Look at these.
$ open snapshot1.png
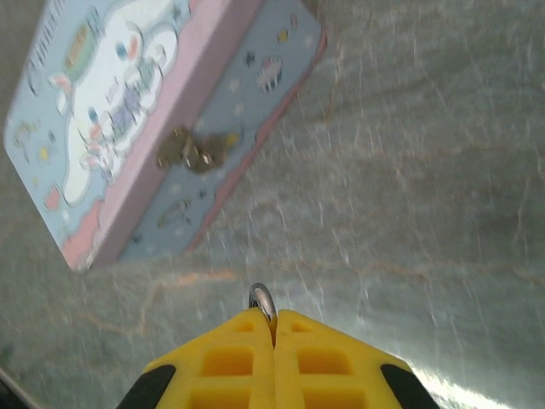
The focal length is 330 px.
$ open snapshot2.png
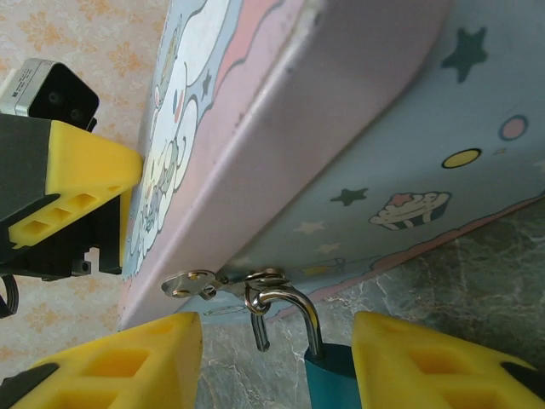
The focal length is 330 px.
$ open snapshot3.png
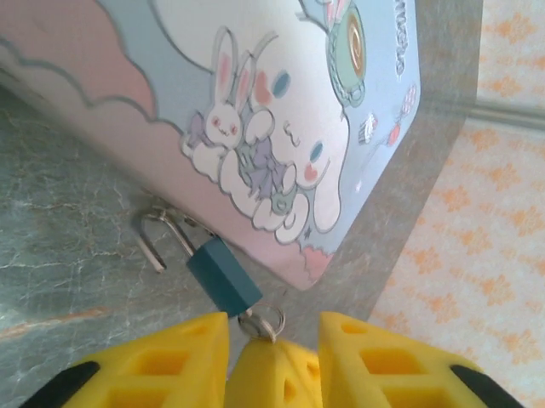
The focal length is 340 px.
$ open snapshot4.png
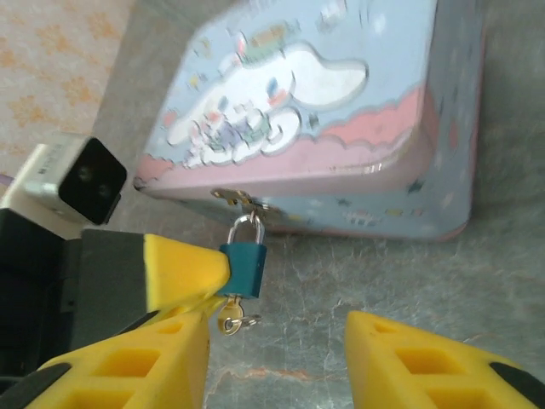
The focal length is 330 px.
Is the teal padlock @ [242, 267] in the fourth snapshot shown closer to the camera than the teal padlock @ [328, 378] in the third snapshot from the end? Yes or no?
No.
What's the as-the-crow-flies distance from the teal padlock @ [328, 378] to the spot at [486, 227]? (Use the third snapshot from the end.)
59 millimeters.
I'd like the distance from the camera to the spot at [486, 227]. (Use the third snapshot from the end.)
86 millimeters.
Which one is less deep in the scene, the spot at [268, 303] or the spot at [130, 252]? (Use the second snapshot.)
The spot at [268, 303].
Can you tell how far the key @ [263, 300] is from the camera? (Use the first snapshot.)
95 millimeters.
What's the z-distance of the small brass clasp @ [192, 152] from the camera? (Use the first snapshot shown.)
157 millimeters.
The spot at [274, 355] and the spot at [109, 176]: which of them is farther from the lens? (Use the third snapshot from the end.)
The spot at [274, 355].
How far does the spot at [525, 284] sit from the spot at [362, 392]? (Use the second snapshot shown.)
47 millimeters.
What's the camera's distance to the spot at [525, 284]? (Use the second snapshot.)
76 millimeters.
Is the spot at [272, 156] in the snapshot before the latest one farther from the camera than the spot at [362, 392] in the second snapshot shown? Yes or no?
Yes.
